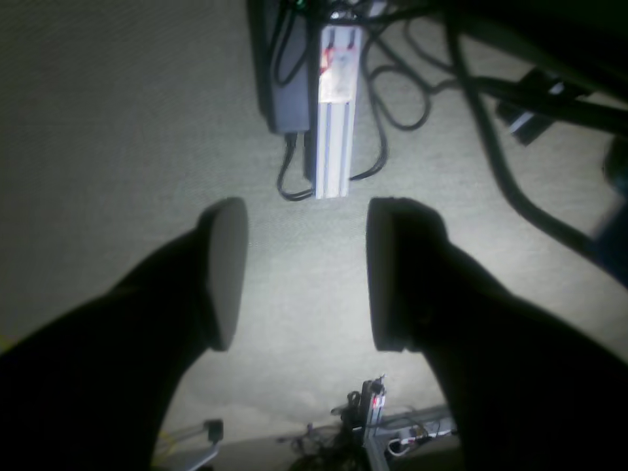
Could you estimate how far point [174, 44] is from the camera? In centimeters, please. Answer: About 60.5 cm.
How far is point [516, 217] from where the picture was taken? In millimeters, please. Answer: About 977 mm.
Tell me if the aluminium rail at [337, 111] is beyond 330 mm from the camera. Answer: Yes.
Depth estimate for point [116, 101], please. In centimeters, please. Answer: About 64.3 cm.
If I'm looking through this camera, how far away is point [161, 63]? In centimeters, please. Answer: About 61.9 cm.
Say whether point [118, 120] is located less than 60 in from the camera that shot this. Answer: Yes.
